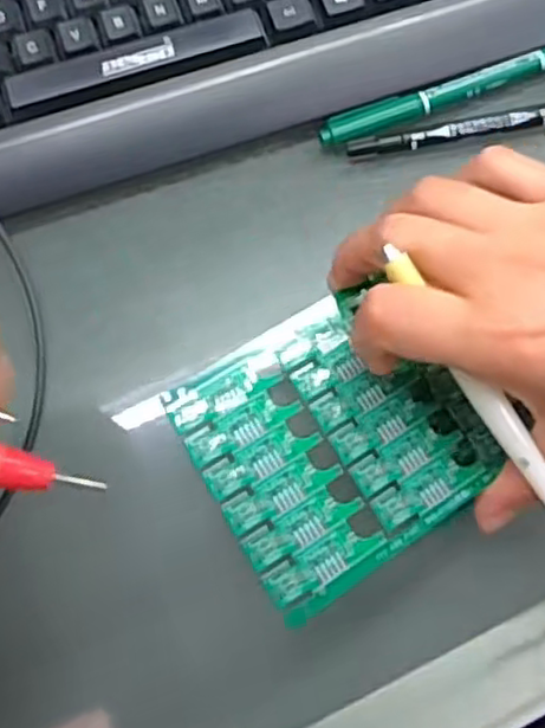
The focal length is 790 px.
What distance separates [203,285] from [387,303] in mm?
109

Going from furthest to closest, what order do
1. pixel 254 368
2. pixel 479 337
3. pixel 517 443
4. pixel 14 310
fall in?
pixel 14 310 > pixel 254 368 > pixel 517 443 > pixel 479 337

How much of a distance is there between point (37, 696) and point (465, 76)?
29.8 centimetres

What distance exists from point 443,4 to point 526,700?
0.282m

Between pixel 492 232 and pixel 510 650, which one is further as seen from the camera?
pixel 510 650

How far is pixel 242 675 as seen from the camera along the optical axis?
0.303 meters

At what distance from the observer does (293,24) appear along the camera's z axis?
13.08 inches

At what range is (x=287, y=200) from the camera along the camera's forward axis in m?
0.341

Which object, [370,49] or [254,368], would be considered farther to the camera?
[370,49]

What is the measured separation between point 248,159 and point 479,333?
6.18 inches

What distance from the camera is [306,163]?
345 mm

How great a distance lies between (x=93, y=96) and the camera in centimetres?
33.0

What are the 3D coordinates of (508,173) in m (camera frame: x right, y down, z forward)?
(0.081, -0.065, 0.261)

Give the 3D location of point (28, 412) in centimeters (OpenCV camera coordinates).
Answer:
(-9.3, 1.7, 31.8)

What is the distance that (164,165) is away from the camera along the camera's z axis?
34.8 cm

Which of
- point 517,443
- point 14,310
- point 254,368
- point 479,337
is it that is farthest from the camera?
point 14,310

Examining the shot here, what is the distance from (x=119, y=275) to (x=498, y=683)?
0.210 metres

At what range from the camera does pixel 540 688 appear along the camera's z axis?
295mm

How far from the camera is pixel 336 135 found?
338 mm

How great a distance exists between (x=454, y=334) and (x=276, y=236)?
121 millimetres

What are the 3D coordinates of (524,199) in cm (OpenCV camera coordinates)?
(8.5, -5.5, 25.6)

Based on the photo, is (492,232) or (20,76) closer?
(492,232)

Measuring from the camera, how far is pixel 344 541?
0.278 metres
